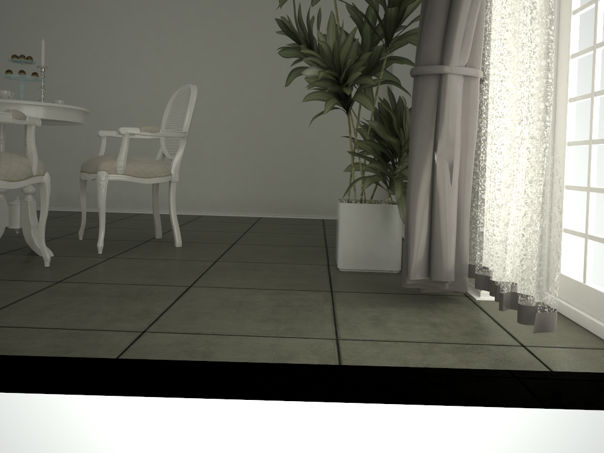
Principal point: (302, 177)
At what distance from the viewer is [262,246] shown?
11.2 ft

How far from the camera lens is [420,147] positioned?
6.66ft

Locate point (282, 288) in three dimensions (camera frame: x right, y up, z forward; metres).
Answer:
(-0.08, -0.49, 2.29)

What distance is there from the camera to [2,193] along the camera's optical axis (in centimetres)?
290

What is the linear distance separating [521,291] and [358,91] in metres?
1.34

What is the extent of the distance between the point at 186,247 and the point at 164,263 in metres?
0.54

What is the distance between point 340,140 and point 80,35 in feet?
9.26

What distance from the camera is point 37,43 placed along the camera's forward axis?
17.3ft

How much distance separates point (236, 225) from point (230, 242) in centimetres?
96

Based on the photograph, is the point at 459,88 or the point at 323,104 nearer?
the point at 459,88

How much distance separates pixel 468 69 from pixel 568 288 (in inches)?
36.2

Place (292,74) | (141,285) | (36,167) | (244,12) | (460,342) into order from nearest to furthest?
(460,342)
(141,285)
(36,167)
(292,74)
(244,12)

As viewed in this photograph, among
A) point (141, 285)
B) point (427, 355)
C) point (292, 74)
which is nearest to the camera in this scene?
point (427, 355)

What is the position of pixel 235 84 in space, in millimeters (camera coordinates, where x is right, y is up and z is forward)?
(-665, 928, 5217)

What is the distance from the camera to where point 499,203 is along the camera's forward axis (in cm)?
177

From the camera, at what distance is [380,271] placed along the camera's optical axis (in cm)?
269

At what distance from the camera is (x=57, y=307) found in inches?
75.3

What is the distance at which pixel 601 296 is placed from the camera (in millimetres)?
1754

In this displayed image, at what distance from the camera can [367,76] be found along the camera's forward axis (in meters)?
2.55

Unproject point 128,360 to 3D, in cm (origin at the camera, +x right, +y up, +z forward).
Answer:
(-56, -59, 168)

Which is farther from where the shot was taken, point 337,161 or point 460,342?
point 337,161

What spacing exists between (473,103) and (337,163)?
3.17 meters

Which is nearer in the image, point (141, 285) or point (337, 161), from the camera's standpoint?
point (141, 285)
